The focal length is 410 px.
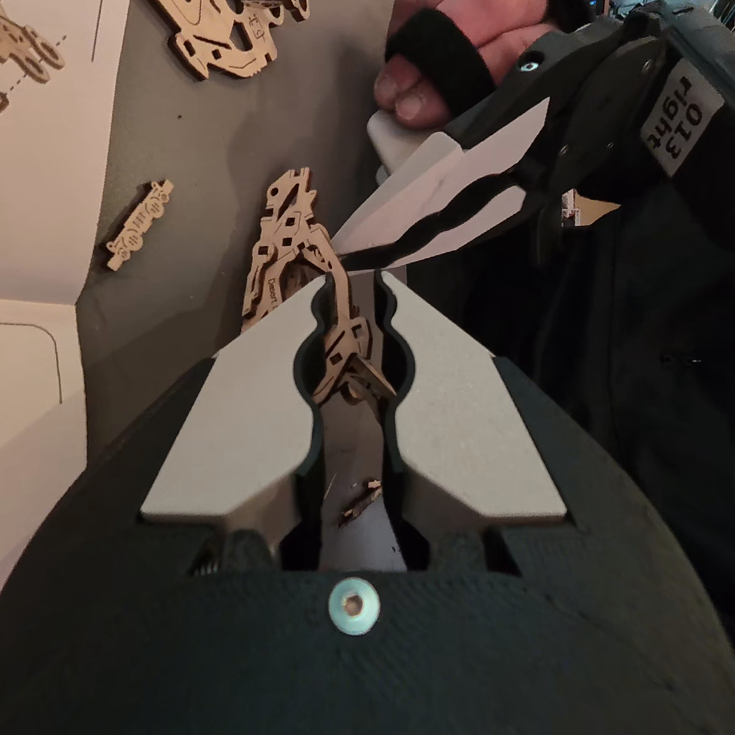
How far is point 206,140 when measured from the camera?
129 mm

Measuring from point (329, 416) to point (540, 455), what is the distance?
0.150m

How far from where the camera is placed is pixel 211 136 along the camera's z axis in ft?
0.428

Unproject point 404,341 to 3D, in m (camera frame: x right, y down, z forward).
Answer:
(0.009, -0.007, 0.099)

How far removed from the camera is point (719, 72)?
149 millimetres

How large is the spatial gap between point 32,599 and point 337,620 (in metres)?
0.040

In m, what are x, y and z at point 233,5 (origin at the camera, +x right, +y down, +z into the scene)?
(-0.048, -0.129, 0.131)

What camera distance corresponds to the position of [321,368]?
0.108m

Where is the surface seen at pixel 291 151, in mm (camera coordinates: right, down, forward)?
(-33, -94, 168)

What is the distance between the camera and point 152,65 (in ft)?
0.359

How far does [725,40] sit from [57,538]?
10.26 inches

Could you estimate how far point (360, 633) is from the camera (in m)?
0.052

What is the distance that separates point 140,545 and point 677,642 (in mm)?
70

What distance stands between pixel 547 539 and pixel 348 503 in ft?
0.626

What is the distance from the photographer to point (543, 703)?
0.047 m

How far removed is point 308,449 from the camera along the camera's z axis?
0.075 metres

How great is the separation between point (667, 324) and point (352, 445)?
0.253 m

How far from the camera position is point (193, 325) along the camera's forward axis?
0.442 ft
